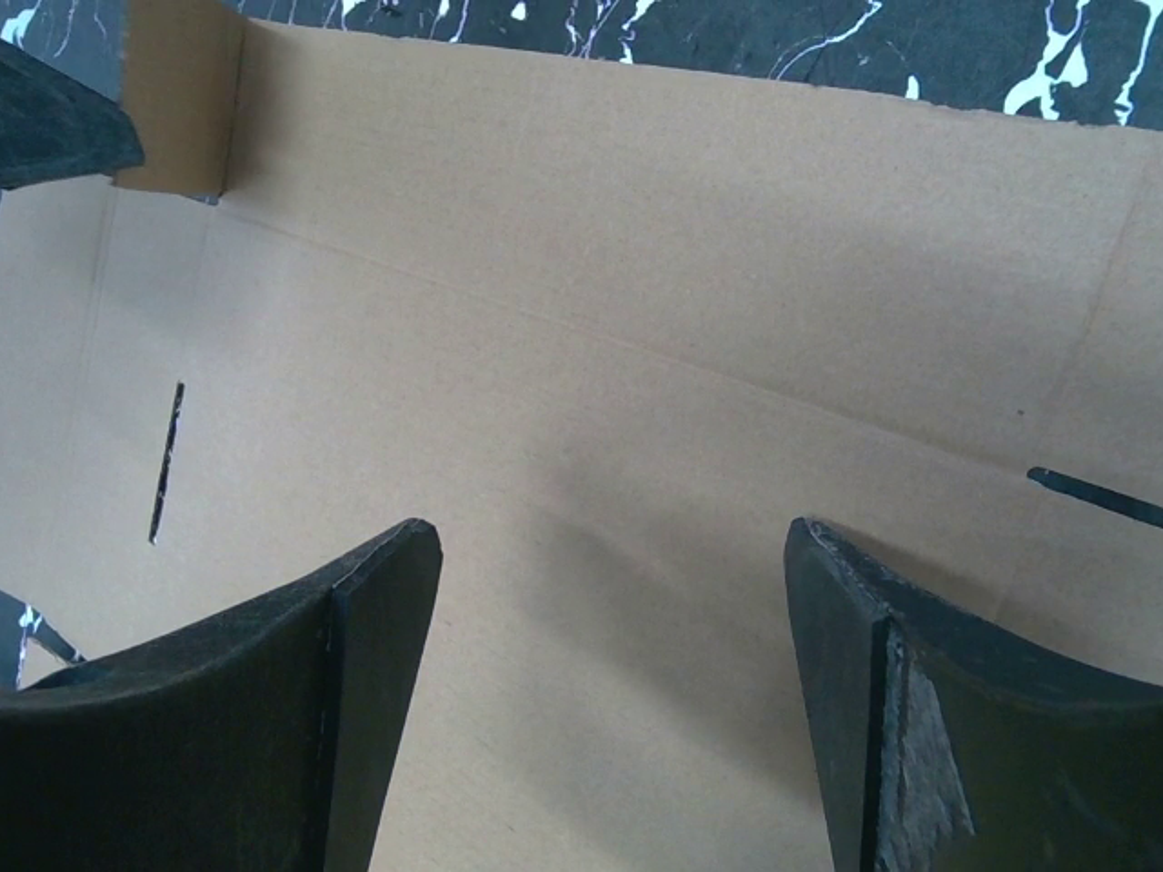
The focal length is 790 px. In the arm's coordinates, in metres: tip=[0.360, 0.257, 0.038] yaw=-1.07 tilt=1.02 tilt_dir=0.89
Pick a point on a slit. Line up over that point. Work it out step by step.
Slit: at (166, 464)
Going straight down, the gripper lands at: (669, 529)
Error right in the image ~ -0.200 m
Error up in the image ~ 0.017 m
Image right, in the arm's axes = (cos(yaw), sin(yaw)) = (cos(-1.07), sin(-1.07)) = (0.480, -0.877)
Image up, in the arm's axes = (-sin(yaw), cos(yaw)) = (0.877, 0.480)
Move = error right * image right + error up * image up = -0.200 * (0.480, -0.877) + 0.017 * (0.877, 0.480) = (-0.081, 0.184) m
New position = tip + move = (0.360, 0.257) + (-0.081, 0.184) = (0.279, 0.441) m
Length of the move = sqrt((-0.081)**2 + 0.184**2) = 0.201 m
Already lined up (within 0.02 m)? 0.201 >= 0.02, so no
